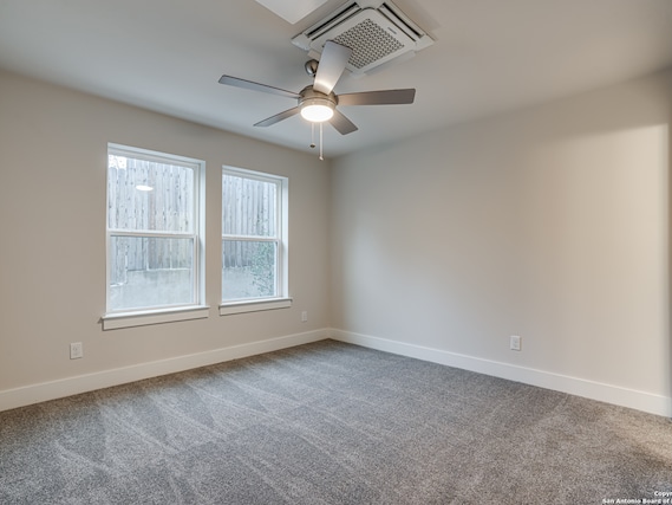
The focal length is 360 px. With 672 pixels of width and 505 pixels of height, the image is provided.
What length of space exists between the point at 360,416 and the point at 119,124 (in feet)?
10.3

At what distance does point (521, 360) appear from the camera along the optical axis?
3349mm

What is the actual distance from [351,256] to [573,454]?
306 centimetres

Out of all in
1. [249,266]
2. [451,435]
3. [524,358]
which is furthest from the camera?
[249,266]

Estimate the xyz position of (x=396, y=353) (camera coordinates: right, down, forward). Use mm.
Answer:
(687, 1155, 4194)

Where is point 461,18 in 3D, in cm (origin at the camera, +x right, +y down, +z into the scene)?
(70, -131, 205)

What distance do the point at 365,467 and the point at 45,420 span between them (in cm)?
219

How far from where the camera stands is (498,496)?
5.79ft

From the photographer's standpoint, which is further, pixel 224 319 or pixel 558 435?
pixel 224 319

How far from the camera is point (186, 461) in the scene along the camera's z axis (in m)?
2.00

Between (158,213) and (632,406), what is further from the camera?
(158,213)

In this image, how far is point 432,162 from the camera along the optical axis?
3.92m

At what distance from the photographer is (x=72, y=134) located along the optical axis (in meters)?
2.89

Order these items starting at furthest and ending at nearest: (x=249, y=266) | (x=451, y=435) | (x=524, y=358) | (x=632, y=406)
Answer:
(x=249, y=266) > (x=524, y=358) > (x=632, y=406) > (x=451, y=435)

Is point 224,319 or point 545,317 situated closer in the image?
point 545,317

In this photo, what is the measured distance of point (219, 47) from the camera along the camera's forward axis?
91.1 inches

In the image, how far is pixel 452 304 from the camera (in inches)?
149

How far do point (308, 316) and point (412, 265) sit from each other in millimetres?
1544

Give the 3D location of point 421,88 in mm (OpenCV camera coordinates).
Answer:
(667, -1296, 2884)

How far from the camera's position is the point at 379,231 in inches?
174

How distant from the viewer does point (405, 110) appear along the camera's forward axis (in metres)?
3.34

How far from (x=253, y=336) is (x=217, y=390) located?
114 centimetres

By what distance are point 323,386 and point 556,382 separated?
200 cm
